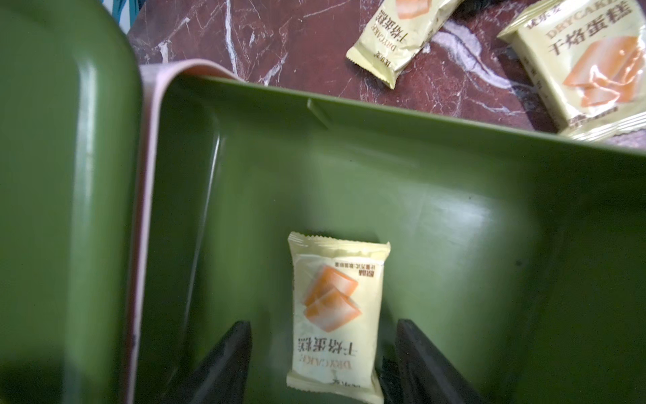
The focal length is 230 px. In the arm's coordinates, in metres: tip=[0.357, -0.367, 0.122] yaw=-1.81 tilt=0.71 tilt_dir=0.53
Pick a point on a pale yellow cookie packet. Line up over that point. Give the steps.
Pale yellow cookie packet: pixel (337, 267)
Where the gripper would land: (344, 309)
Error right in the picture ≈ -0.002 m
Error up in the picture ≈ 0.020 m
Picture right, in the arm's axes = (cos(yaw), sin(yaw)) = (cos(-1.81), sin(-1.81)) = (-0.237, -0.972)
Picture up, in the arm's axes = (-sin(yaw), cos(yaw)) = (0.972, -0.237)
Move = error right × picture right + error up × picture up = -0.002 × (-0.237, -0.972) + 0.020 × (0.972, -0.237) = (0.020, -0.003) m
Target = tip + move = (0.357, -0.367) + (0.020, -0.003) = (0.377, -0.370) m
Distance to move = √(0.020² + (-0.003)²) = 0.02022 m
Lined up before moving (within 0.02 m)? 0.02022 ≥ 0.02, so no
